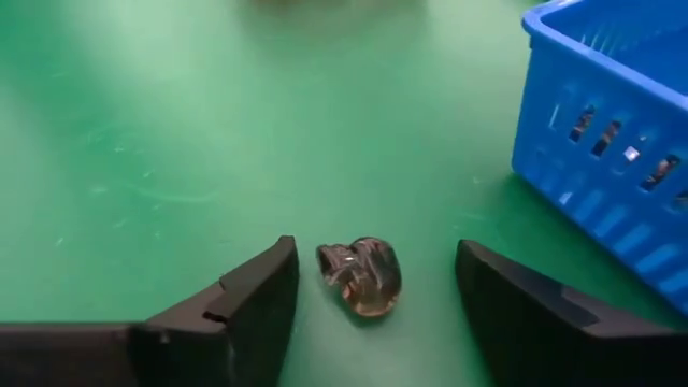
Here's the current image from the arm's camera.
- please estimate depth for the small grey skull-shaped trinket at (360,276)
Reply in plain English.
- 10cm or so.
